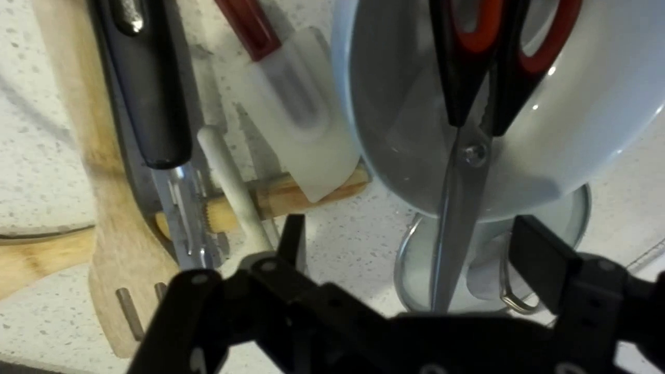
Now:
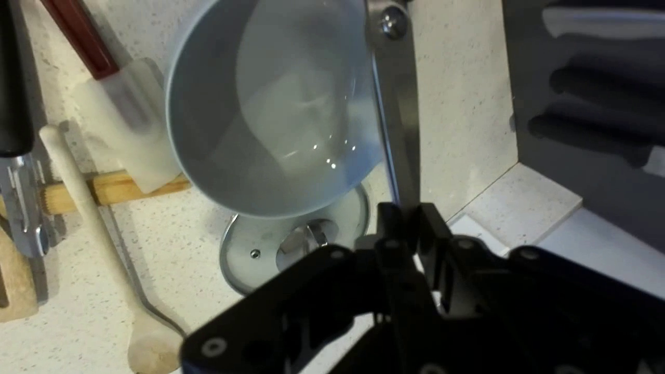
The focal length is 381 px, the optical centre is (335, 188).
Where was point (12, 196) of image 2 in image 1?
[175, 214]
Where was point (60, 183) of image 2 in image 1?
[221, 195]
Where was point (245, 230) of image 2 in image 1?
[425, 241]
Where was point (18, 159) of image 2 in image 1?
[178, 170]
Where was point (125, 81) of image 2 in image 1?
[288, 59]
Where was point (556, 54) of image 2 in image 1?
out of view
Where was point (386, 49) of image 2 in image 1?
moved
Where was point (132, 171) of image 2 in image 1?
[296, 176]
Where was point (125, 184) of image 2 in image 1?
[290, 192]
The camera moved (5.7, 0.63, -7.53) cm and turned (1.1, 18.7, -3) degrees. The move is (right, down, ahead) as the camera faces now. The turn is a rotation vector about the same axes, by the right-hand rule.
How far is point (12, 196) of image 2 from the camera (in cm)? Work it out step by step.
Match in image 1: (175, 214)
Lens distortion: small
With the camera's turn undone = (175, 214) rotated by (-1.1, -18.7, 3) degrees = (-4, 214)
Shift in y = 214 - 196 = 18 px
Pixels from centre = 214 - 188 = 26 px
Depth = (focal length * move down - pixels from centre * move ahead) / shift = (381 * 0.63 - 26 * (-7.53)) / 18 = (240.03 - (-195.78)) / 18 = 435.81 / 18 = 24.2 cm
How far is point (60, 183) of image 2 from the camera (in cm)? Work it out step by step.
Match in image 1: (221, 195)
Lens distortion: small
With the camera's turn undone = (221, 195) rotated by (-1.1, -18.7, 3) degrees = (64, 194)
Shift in y = 194 - 183 = 11 px
Pixels from centre = 194 - 188 = 6 px
Depth = (focal length * move down - pixels from centre * move ahead) / shift = (381 * 0.63 - 6 * (-7.53)) / 11 = (240.03 - (-45.18)) / 11 = 285.21 / 11 = 25.9 cm
